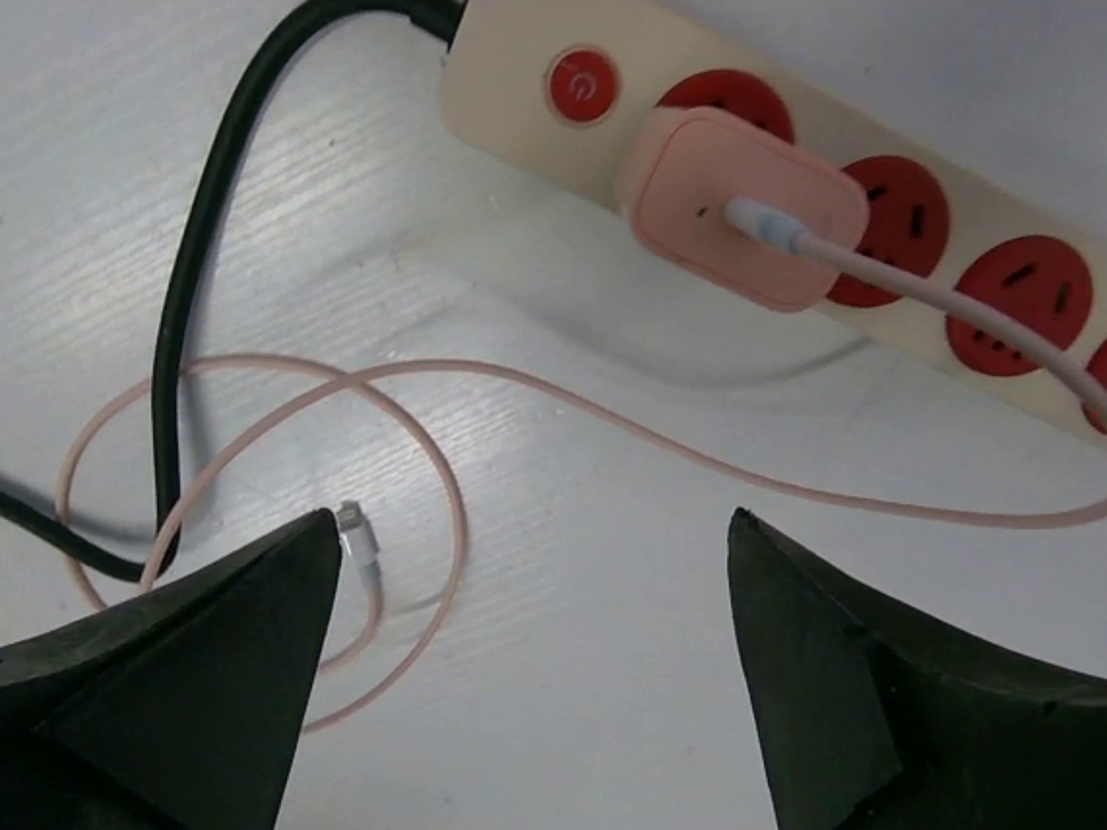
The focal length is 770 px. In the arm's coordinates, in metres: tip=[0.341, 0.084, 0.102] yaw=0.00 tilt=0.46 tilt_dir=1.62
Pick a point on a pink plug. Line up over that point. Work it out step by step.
Pink plug: at (693, 159)
Where the gripper would land: (549, 375)
Offset right in the image ≈ 0.030 m
Offset up in the image ≈ 0.068 m
Image right, in the arm's axes = (cos(yaw), sin(yaw)) = (cos(0.00), sin(0.00)) = (1.000, 0.000)
Image up, in the arm's axes = (-sin(yaw), cos(yaw)) = (0.000, 1.000)
Move = offset right * image right + offset up * image up = 0.030 * (1.000, 0.000) + 0.068 * (0.000, 1.000) = (0.030, 0.068) m
Target = tip + move = (0.341, 0.084) + (0.030, 0.068) = (0.371, 0.152) m
Distance to move = sqrt(0.030^2 + 0.068^2) = 0.074 m
Lined up before moving (within 0.02 m)? 0.074 >= 0.02, so no
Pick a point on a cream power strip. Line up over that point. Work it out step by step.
Cream power strip: at (561, 64)
Where the gripper would land: (549, 375)
Offset right in the image ≈ 0.005 m
Offset up in the image ≈ 0.085 m
Image right, in the arm's axes = (cos(yaw), sin(yaw)) = (cos(0.00), sin(0.00)) = (1.000, 0.000)
Image up, in the arm's axes = (-sin(yaw), cos(yaw)) = (0.000, 1.000)
Move = offset right * image right + offset up * image up = 0.005 * (1.000, 0.000) + 0.085 * (0.000, 1.000) = (0.005, 0.085) m
Target = tip + move = (0.341, 0.084) + (0.005, 0.085) = (0.346, 0.169) m
Distance to move = sqrt(0.005^2 + 0.085^2) = 0.085 m
Lined up before moving (within 0.02 m)? 0.085 >= 0.02, so no
